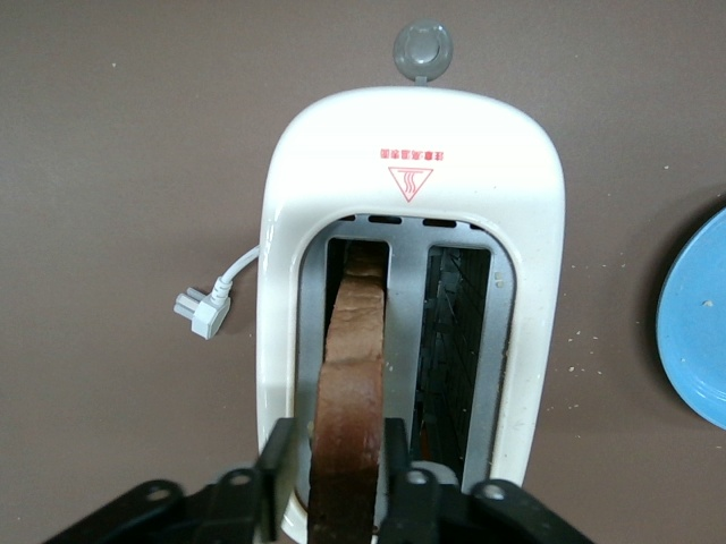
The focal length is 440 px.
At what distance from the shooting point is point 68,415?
38.8cm

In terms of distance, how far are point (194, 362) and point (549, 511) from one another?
1.074 feet

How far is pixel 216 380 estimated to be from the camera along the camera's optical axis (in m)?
0.37

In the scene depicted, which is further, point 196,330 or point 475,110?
point 196,330

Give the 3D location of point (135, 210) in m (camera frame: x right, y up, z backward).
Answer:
(-0.182, 0.053, -0.344)

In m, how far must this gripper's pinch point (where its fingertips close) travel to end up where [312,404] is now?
0.04

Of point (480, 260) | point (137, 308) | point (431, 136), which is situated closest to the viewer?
point (431, 136)

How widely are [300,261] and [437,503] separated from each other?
10.6cm

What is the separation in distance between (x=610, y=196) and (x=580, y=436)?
197 mm

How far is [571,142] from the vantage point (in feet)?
1.03

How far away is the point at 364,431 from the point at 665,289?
11.13 inches

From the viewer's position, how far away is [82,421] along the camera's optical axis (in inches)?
15.32

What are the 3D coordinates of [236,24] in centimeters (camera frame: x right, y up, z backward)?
(-9.3, 18.0, -31.0)

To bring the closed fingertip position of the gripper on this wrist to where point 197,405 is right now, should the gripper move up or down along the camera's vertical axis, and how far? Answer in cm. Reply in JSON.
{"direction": "down", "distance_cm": 4.8}

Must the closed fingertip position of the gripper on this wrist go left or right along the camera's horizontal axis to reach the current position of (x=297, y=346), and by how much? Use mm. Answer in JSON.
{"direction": "left", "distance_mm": 20}

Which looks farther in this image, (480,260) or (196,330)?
(196,330)

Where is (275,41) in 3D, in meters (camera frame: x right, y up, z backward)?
(-0.065, 0.168, -0.310)

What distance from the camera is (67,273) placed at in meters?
0.36

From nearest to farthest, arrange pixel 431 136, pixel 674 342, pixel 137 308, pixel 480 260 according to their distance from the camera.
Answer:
pixel 431 136 < pixel 480 260 < pixel 674 342 < pixel 137 308

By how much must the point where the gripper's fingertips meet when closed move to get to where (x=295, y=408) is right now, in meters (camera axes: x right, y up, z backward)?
(-0.022, 0.003, -0.032)

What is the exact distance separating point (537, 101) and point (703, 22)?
115mm

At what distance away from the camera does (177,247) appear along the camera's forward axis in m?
0.35

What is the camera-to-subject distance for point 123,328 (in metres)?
0.37

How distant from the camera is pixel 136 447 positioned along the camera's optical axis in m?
0.39

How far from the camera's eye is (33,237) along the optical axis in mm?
354

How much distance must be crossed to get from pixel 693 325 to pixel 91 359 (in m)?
0.49
